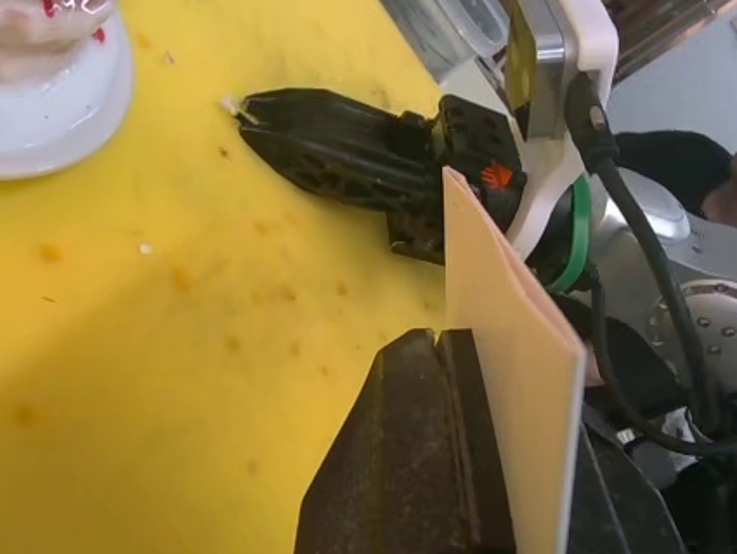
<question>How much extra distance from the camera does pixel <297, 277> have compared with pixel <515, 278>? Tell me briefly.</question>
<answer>About 16.3 centimetres.</answer>
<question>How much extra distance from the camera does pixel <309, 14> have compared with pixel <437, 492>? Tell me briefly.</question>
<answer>About 28.4 centimetres.</answer>
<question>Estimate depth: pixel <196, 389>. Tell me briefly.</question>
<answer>Looks like 17.0 centimetres.</answer>
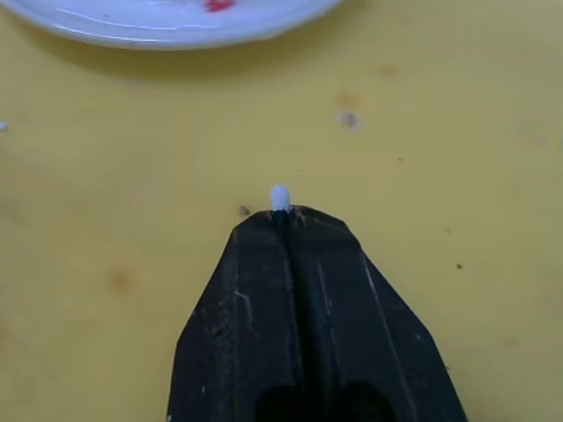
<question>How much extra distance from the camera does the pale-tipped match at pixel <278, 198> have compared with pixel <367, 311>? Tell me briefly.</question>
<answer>About 3.5 centimetres.</answer>
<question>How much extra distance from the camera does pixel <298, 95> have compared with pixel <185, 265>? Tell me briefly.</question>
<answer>About 3.3 centimetres.</answer>
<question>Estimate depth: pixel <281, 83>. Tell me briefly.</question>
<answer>Looks like 13.3 centimetres.</answer>
